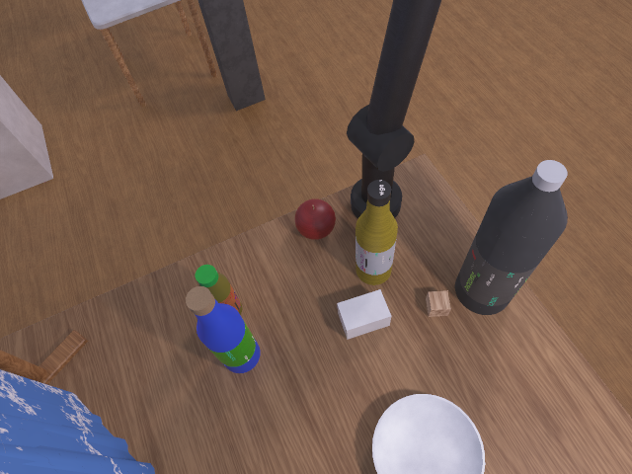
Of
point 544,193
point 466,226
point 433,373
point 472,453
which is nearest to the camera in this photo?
point 544,193

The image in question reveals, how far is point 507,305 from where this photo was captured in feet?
2.412

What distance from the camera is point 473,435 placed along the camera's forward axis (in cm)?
63.1

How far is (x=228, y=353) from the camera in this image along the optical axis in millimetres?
628

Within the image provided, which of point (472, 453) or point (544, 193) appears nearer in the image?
point (544, 193)

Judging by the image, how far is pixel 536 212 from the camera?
516mm

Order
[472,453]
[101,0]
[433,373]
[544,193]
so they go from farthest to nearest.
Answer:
[101,0] > [433,373] > [472,453] > [544,193]

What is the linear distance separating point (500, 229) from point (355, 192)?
32.4 cm

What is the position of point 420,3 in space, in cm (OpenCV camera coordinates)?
(11.3, -25.4, 51.0)

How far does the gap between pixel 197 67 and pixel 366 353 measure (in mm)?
2101

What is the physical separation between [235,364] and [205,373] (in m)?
0.077

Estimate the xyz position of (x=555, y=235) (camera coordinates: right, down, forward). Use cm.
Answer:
(27.4, -0.2, 53.5)

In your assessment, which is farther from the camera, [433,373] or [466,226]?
[466,226]

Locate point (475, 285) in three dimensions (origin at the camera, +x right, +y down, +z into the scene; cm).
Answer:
(23.1, 7.1, 67.8)

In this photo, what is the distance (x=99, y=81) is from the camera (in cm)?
241.2

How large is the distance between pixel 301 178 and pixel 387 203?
1.428m

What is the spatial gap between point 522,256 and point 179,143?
6.155ft

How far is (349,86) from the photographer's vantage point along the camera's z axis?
7.412 feet

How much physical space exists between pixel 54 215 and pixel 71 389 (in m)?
1.512

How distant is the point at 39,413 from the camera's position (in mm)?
481

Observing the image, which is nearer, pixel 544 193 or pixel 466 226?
pixel 544 193

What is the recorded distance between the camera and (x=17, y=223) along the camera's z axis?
2002 millimetres

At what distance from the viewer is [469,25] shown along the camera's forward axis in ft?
7.915
